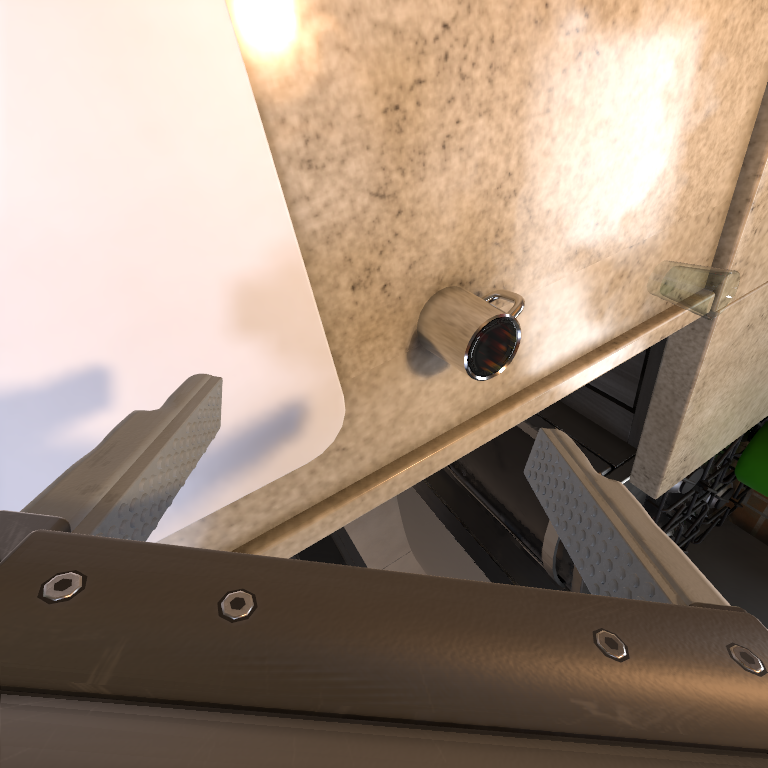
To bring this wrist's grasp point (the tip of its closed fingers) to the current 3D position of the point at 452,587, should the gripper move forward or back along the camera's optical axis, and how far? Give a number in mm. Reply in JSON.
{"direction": "back", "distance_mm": 89}

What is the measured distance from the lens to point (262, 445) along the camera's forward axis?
10.93 inches

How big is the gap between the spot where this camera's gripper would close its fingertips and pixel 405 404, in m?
0.19

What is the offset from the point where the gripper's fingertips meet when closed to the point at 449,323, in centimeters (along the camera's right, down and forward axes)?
(4.4, -5.5, 12.9)

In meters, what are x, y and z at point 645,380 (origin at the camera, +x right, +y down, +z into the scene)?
(0.435, -0.006, 0.713)

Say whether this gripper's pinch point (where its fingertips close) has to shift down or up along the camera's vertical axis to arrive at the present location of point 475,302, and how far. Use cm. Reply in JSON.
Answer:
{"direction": "up", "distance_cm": 6.9}

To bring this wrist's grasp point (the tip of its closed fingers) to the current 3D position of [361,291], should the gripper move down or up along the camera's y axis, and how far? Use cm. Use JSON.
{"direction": "up", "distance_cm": 7.4}

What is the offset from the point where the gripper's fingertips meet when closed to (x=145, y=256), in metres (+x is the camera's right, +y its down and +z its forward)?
(-0.109, -0.074, 0.044)

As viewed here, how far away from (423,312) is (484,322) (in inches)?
2.03

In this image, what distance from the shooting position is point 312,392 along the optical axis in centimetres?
27.7

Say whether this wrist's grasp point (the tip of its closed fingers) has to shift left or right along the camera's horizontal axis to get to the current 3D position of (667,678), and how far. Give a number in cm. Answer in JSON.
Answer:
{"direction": "right", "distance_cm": 3.8}

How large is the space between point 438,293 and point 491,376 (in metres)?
0.07

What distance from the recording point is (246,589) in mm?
56

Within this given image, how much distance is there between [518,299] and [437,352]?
0.06 metres

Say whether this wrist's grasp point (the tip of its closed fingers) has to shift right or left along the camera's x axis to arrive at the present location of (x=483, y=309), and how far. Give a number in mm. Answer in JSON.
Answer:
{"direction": "right", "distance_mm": 64}

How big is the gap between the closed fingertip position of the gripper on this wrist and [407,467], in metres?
0.21

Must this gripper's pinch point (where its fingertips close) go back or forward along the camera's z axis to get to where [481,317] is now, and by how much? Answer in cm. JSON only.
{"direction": "forward", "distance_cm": 11.6}

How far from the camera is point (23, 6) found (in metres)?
0.14

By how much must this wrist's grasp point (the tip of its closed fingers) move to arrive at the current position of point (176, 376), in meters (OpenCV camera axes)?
(-0.110, -0.019, 0.077)

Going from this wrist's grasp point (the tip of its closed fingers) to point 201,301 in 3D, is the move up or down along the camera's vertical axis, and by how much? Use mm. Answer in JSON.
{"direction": "up", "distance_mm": 57}
